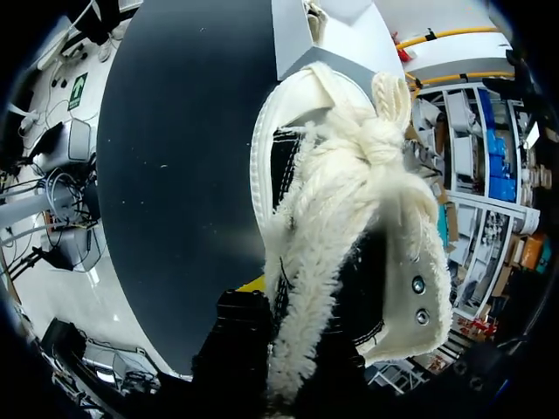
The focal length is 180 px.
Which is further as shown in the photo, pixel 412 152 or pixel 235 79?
pixel 412 152

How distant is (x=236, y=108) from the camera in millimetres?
306

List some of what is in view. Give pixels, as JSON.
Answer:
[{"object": "shoe", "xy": [349, 202]}]

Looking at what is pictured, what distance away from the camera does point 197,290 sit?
331 mm

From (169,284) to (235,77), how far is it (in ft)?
1.433

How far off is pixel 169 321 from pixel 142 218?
25.0 cm

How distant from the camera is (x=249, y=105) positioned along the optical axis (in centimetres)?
31.4

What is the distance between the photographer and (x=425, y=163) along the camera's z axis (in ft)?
4.205

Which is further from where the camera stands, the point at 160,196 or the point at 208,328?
the point at 208,328

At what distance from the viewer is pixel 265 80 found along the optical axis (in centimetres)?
31.5

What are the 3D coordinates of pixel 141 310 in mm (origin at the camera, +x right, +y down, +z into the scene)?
(-315, 235, 281)

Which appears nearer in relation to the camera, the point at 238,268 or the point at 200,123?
the point at 200,123

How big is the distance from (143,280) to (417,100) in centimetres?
269.3

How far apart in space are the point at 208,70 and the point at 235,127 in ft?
0.459

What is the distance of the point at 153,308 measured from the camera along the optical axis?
11.53 inches

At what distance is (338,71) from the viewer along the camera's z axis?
269 millimetres

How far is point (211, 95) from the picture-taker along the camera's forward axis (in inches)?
11.12

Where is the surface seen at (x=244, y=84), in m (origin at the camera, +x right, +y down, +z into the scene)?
(-0.070, -0.243, 0.302)
